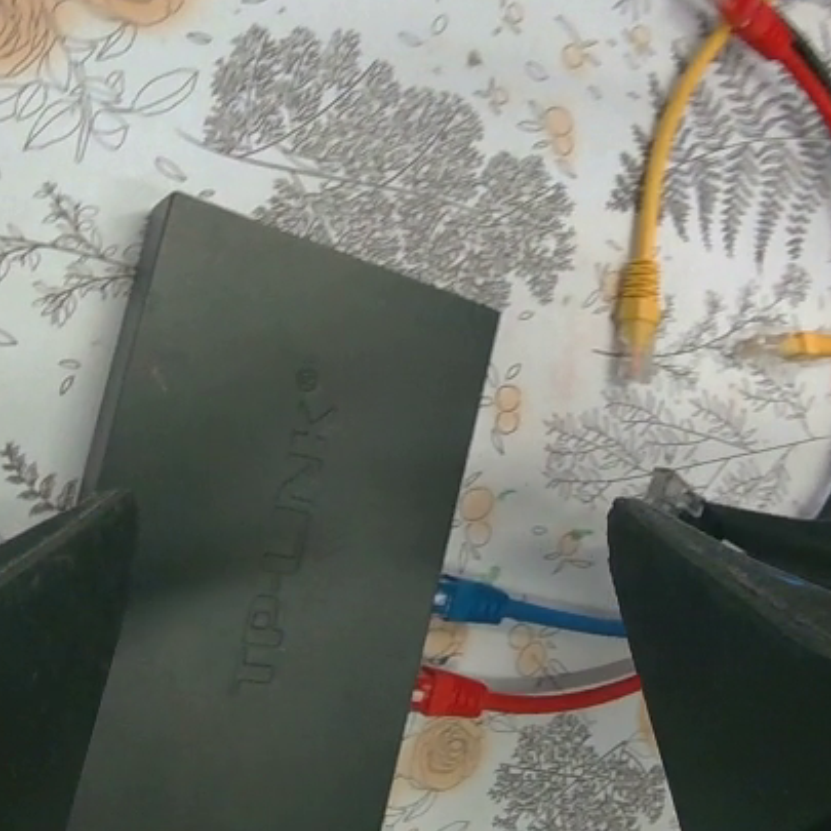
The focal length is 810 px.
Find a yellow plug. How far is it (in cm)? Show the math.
Pixel: (637, 300)
Edge pixels: (628, 377), (647, 259)
Apparent span = √((647 - 628)² + (377 - 259)²) = 120 px
True span ≈ 4.2 cm
Depth = focal length × true span / apparent span = 810 × 4.2 / 120 = 28.4 cm
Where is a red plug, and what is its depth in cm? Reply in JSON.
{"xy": [737, 3], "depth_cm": 29.3}
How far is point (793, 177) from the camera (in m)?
0.329
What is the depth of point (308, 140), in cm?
23.3
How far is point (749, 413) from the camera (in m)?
0.324
